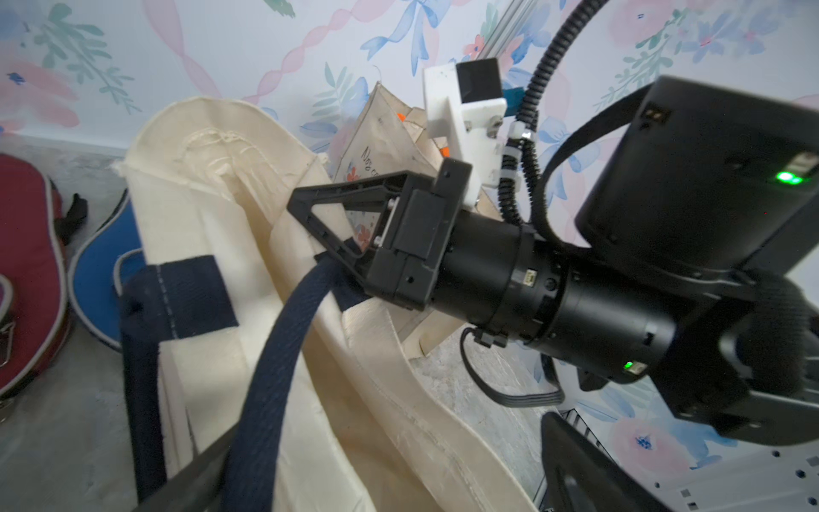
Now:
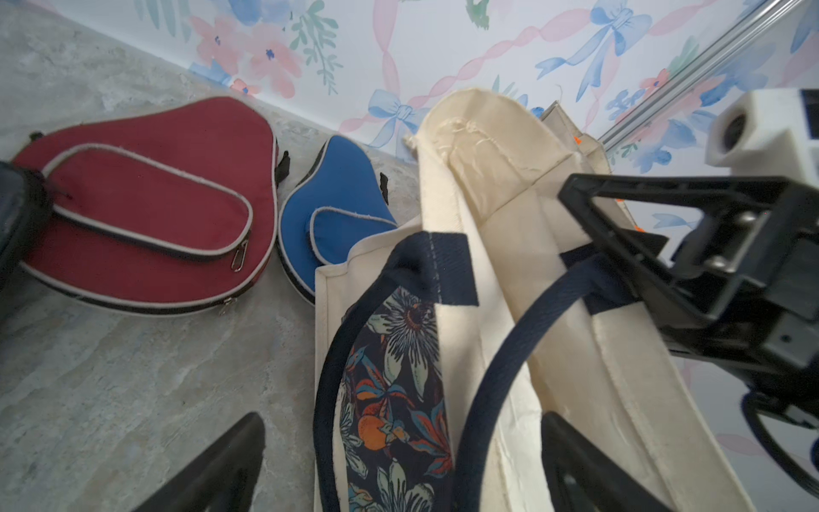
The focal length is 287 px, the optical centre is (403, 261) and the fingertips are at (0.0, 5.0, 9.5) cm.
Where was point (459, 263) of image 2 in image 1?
[204, 288]
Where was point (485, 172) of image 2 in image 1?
[261, 180]
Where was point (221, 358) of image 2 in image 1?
[12, 475]
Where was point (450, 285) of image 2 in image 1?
[189, 316]
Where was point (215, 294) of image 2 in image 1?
out of view
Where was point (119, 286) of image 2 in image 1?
out of view
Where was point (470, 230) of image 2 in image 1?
[224, 247]
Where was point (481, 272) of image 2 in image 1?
[241, 288]
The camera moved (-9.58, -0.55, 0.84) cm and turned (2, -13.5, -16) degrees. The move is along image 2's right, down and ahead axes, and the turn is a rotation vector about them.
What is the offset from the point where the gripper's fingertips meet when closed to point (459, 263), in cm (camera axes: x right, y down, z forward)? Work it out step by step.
Match in image 1: (204, 288)
Lens distortion: small
With the camera's turn undone = (204, 288) rotated by (-2, 13.5, 16) degrees = (290, 254)
Shift in x = 290 - 459 = -169 px
Pixels from centre = 290 - 403 = -113 px
Depth = (focal length · move right - pixels from centre · move ahead) / shift = (287 · (-9.58) - (-113) · 0.84) / (-169) = (-2749.46 - (-94.92)) / (-169) = -2654.54 / (-169) = 15.7 cm
Right of the camera = (x - centre x) · depth / focal length = (459 - 403) · 15.7 / 287 = 3.1 cm
Down from the camera = (y - centre y) · depth / focal length = (263 - 261) · 15.7 / 287 = 0.1 cm
Offset = (right, down, depth) - fingertips = (3.1, 0.1, 15.7) - (0.0, 5.0, 9.5) = (3.1, -4.9, 6.2) cm
Would the fingertips close on that exact spot? no
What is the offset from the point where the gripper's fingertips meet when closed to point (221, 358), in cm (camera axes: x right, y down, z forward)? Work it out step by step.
Match in image 1: (12, 475)
Lens distortion: small
With the camera's turn undone = (12, 475) rotated by (-2, 13.5, 16) degrees = (124, 354)
Shift in x = 124 - 221 = -97 px
Pixels from centre = 124 - 403 = -279 px
Depth = (focal length · move right - pixels from centre · move ahead) / shift = (287 · (-9.58) - (-279) · 0.84) / (-97) = (-2749.46 - (-234.36)) / (-97) = -2515.1 / (-97) = 25.9 cm
Right of the camera ≈ -16.4 cm
Down from the camera ≈ 8.3 cm
Offset = (right, down, depth) - fingertips = (-16.4, 8.3, 25.9) - (0.0, 5.0, 9.5) = (-16.4, 3.3, 16.4) cm
Would the fingertips close on that exact spot? no
